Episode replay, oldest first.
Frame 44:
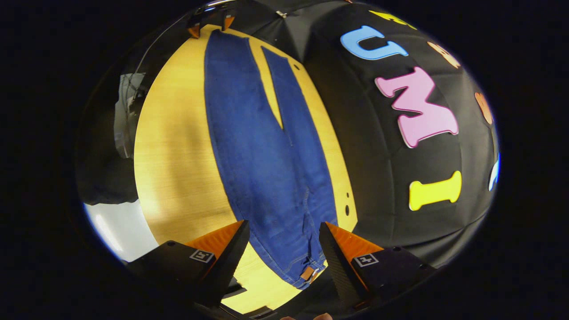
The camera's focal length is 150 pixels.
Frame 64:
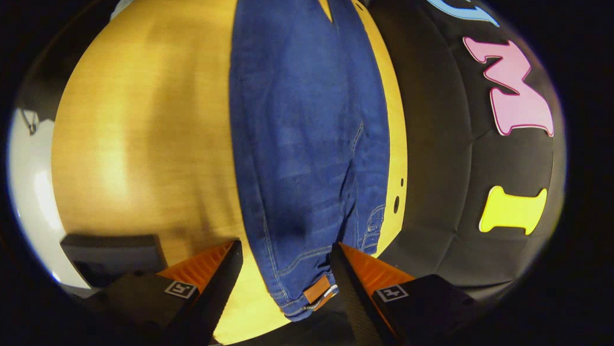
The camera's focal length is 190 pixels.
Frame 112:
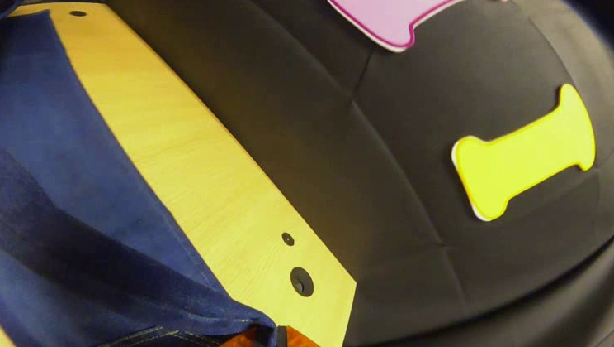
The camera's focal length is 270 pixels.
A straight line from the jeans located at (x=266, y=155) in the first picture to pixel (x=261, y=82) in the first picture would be 243 millimetres long.
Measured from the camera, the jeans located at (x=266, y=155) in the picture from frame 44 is 280 millimetres away.
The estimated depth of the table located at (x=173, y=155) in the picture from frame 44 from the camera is 149 millimetres.
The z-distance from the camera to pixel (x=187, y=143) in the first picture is 168 millimetres.
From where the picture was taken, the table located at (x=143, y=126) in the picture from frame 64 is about 82 millimetres away.
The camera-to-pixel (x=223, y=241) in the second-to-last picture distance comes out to 129 millimetres.
